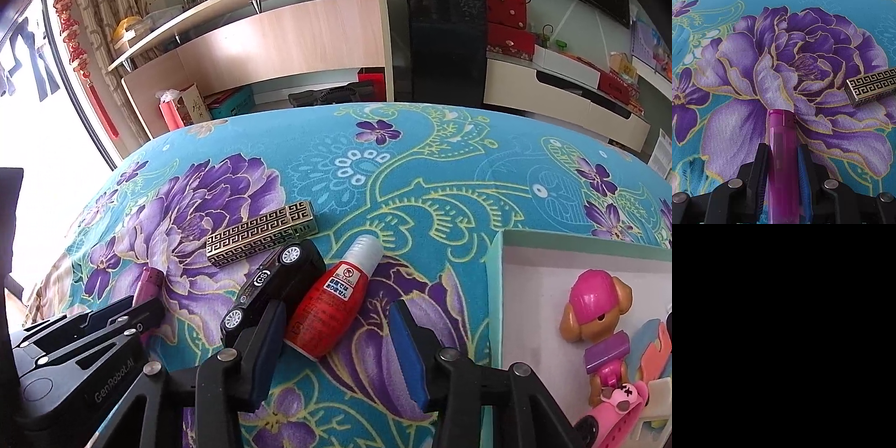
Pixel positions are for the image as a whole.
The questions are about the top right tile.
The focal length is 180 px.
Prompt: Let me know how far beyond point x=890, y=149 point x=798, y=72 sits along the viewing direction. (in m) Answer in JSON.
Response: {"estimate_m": 0.036}

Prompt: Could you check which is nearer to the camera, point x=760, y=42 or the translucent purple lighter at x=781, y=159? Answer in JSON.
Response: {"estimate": "translucent purple lighter at x=781, y=159"}

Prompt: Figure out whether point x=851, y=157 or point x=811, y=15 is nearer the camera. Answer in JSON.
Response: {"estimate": "point x=851, y=157"}

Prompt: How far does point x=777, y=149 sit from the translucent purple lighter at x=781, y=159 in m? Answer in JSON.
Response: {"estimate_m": 0.007}

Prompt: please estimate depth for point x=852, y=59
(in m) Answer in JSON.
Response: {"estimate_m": 0.163}

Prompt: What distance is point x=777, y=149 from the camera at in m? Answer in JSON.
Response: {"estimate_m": 0.114}

